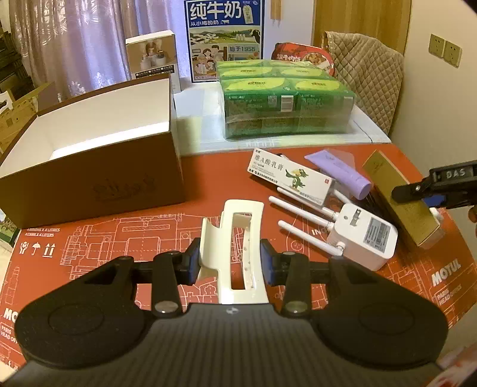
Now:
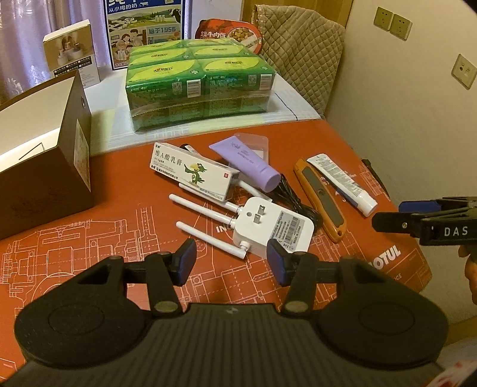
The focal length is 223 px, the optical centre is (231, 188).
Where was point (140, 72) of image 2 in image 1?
[235, 83]
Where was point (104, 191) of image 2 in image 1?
[197, 188]
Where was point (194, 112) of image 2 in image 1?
[284, 126]
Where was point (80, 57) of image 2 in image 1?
[163, 64]
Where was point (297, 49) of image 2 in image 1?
[362, 76]
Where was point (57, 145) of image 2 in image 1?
[170, 131]
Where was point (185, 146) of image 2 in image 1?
[281, 155]
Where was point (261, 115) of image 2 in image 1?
[342, 136]
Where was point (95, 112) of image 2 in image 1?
[182, 117]
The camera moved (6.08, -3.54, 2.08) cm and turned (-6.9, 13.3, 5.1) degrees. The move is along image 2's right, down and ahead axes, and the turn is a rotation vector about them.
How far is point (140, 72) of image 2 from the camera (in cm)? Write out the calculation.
In image 1: (235, 83)
Lens distortion: too large to triangulate
Depth ≈ 33.0 cm
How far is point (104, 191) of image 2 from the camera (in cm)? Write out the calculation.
In image 1: (197, 188)
Lens distortion: too large to triangulate
Depth ≈ 29.3 cm
